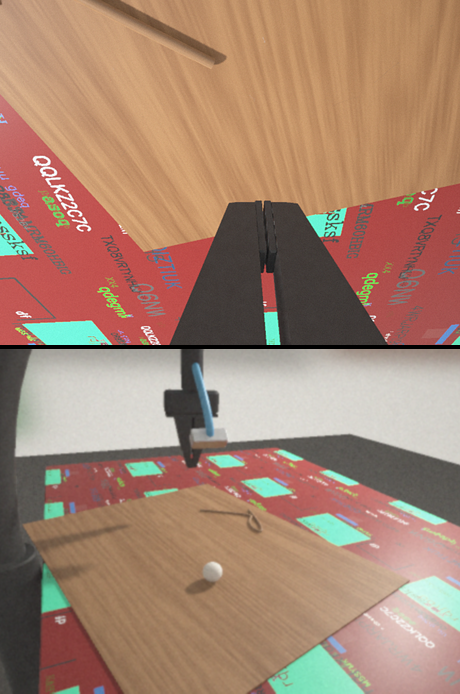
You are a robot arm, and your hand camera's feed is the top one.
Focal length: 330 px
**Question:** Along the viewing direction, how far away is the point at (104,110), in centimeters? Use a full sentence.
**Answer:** The distance from the camera to the point at (104,110) is 19.0cm.

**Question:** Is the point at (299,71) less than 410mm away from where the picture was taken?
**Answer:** yes

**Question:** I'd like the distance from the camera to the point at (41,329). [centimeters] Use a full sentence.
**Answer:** The distance from the camera to the point at (41,329) is 40.0cm.

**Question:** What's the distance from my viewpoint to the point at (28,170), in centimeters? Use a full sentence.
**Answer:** In this image, the depth of the point at (28,170) is roughly 22.5cm.

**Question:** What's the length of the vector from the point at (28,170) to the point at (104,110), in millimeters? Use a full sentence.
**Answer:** The vector from the point at (28,170) to the point at (104,110) has a length of 81mm.

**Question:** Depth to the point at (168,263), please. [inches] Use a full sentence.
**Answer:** The camera sees the point at (168,263) at a depth of 12.0in.

